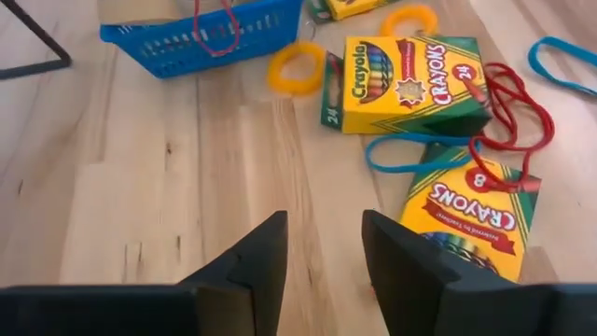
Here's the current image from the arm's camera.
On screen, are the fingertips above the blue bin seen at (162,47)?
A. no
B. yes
A
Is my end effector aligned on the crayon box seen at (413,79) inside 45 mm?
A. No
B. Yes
A
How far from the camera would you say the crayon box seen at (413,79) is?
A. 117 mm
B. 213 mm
B
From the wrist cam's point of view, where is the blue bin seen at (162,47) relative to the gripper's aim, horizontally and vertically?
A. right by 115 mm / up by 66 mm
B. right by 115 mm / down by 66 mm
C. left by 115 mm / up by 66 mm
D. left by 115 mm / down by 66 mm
C
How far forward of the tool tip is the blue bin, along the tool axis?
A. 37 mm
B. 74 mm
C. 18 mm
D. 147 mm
D
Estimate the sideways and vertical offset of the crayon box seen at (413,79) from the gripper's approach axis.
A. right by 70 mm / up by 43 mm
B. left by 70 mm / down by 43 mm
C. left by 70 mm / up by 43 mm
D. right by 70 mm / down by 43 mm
A
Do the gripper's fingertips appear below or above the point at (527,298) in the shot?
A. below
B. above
B
